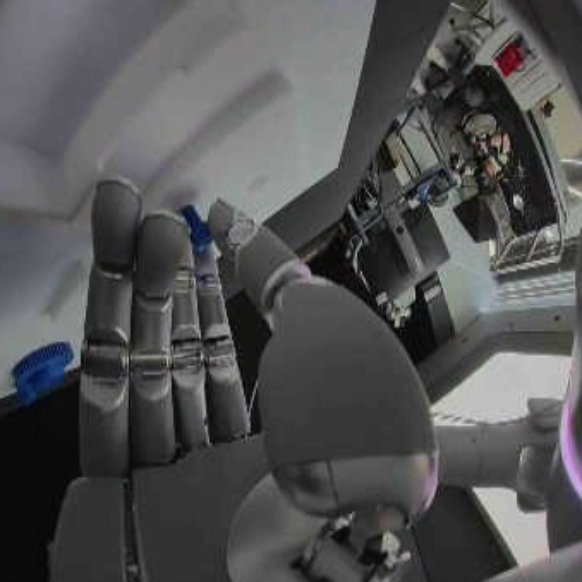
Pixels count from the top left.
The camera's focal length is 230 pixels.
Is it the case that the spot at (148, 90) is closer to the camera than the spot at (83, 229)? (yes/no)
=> yes
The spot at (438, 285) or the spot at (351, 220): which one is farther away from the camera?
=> spot at (438, 285)
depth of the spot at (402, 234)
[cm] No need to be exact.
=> 115
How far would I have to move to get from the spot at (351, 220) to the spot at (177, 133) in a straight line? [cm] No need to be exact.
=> 118
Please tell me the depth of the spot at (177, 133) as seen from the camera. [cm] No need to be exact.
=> 8
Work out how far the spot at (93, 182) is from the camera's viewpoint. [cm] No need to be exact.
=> 6
